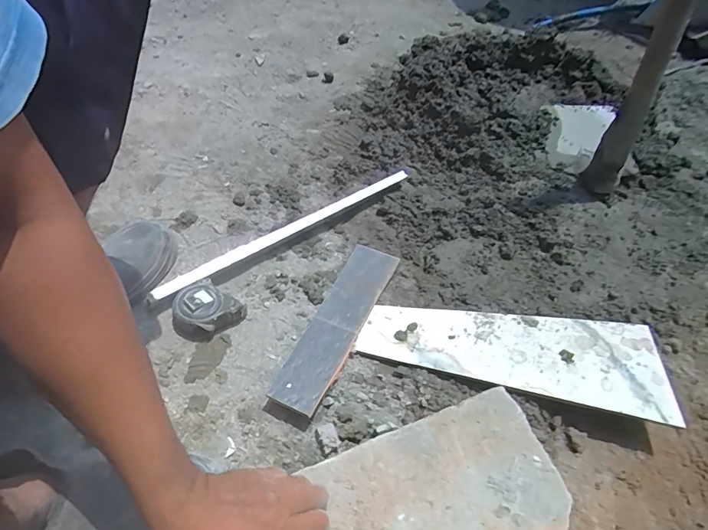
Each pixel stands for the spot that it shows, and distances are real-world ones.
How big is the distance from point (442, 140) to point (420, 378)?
517 mm

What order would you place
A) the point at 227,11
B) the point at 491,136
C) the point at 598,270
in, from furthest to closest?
the point at 227,11
the point at 491,136
the point at 598,270

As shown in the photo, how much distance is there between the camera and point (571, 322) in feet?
1.97

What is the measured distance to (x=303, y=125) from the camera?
921 mm

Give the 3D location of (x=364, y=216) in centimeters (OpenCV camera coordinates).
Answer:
(1.9, -8.7, 77.3)

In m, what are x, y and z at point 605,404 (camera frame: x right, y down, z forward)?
(0.306, 0.169, 0.525)

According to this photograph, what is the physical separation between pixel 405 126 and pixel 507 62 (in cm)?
38.8

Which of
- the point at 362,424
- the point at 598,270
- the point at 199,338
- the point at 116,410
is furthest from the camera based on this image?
the point at 598,270

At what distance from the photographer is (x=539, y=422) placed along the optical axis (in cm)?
53.8

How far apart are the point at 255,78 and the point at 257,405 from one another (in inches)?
31.43

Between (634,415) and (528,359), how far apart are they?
131 millimetres

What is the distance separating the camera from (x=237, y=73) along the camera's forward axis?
3.336ft

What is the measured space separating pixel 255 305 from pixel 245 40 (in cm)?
88.0

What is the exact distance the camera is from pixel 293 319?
616 millimetres

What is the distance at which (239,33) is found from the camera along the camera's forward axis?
1207 millimetres

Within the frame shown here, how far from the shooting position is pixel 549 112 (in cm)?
96.3

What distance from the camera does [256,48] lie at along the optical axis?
114.4cm

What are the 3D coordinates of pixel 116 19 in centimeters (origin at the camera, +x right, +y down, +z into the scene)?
(-19.0, -19.7, 34.6)

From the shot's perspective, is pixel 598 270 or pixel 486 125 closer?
pixel 598 270

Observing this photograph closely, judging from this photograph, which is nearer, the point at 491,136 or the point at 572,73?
the point at 491,136

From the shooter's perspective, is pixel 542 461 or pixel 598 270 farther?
pixel 598 270

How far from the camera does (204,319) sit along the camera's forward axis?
0.56 m

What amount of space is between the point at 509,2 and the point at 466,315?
1.13 m
